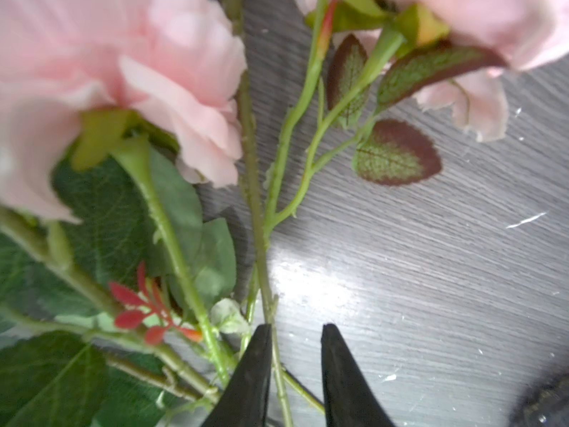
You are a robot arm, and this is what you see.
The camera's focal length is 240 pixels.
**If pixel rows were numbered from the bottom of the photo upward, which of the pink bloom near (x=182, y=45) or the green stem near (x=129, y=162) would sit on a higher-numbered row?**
the pink bloom

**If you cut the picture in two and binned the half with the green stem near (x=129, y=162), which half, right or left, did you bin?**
left

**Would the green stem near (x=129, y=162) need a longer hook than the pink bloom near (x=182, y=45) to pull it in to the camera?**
yes

